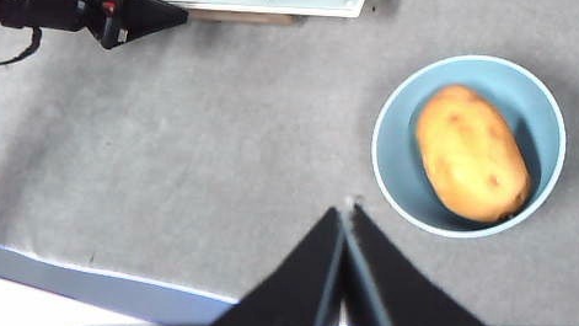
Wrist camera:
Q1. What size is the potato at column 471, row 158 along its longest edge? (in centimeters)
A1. 9.4 cm.

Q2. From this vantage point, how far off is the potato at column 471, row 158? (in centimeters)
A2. 34.2 cm.

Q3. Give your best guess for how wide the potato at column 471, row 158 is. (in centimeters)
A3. 6.0 cm.

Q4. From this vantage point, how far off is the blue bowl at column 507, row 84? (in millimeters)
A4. 375 mm.

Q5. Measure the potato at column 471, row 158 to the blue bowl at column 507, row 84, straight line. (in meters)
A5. 0.065 m.

